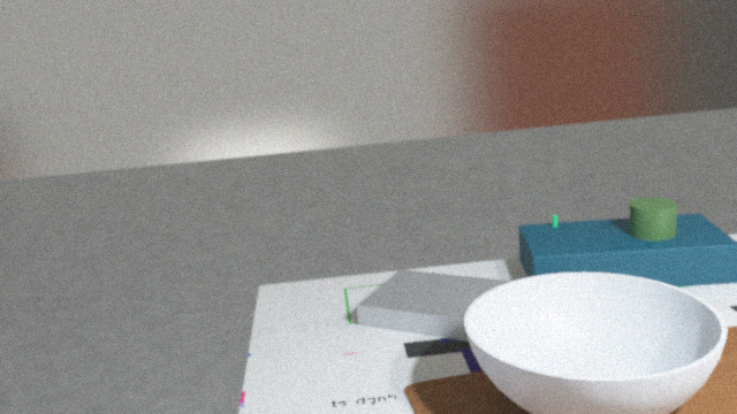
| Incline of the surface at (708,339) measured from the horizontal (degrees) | 69 |
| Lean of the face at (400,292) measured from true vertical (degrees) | 90 |
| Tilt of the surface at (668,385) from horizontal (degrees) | 77 |
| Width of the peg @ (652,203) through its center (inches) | 1.8 |
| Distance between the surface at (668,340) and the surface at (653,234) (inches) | 8.0 |
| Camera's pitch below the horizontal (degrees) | 16 |
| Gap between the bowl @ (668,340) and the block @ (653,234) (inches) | 4.5 |
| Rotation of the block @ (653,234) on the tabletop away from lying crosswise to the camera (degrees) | 3 |
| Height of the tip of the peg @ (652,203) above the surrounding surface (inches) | 1.3 |
